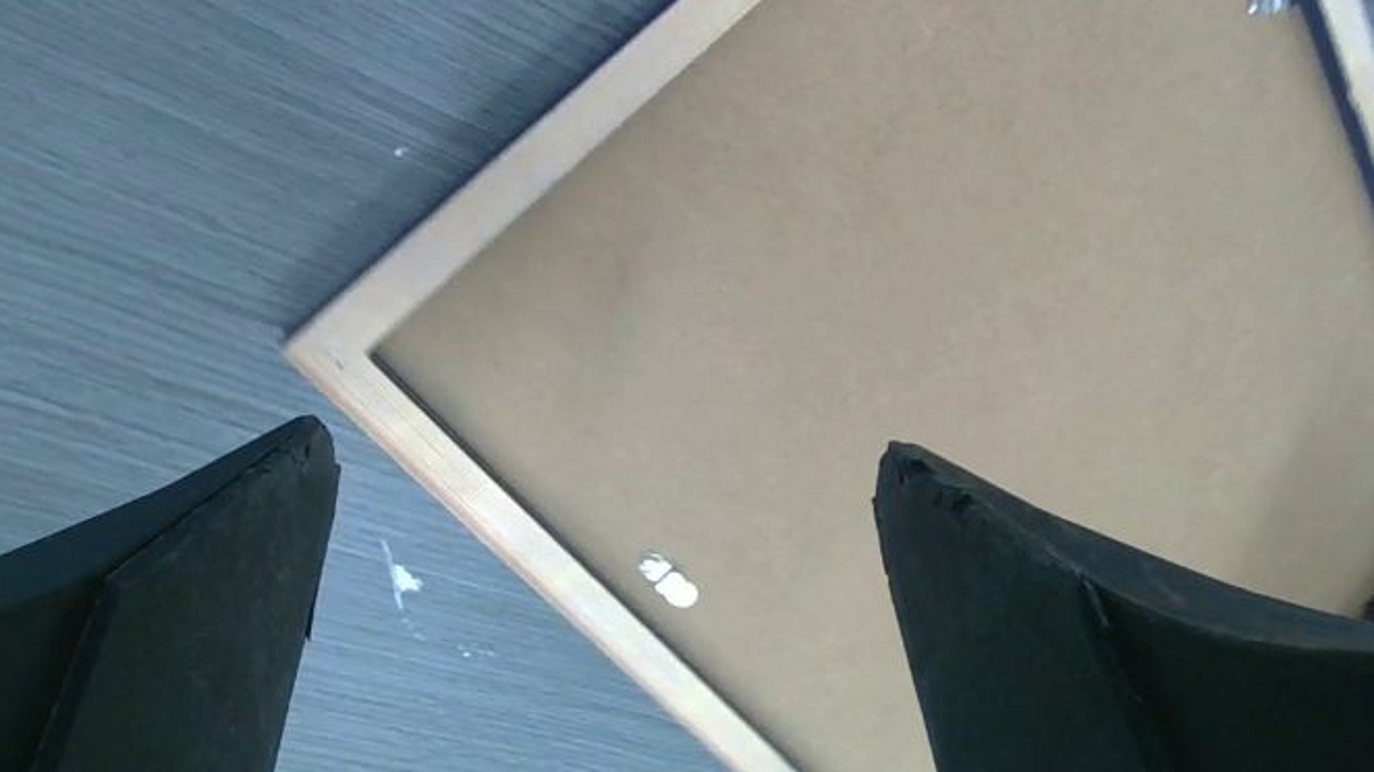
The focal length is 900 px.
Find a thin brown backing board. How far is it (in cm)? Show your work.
Position in the image: (972, 227)
Edges: (676, 650), (1322, 76)
Apparent size = √((1322 - 676)² + (650 - 76)²) = 864 px
Physical size ≈ 31.7 cm
Depth = focal length · physical size / apparent size = 900 · 31.7 / 864 = 33.0 cm
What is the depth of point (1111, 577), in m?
0.09
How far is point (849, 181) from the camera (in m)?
0.28
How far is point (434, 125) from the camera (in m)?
0.24
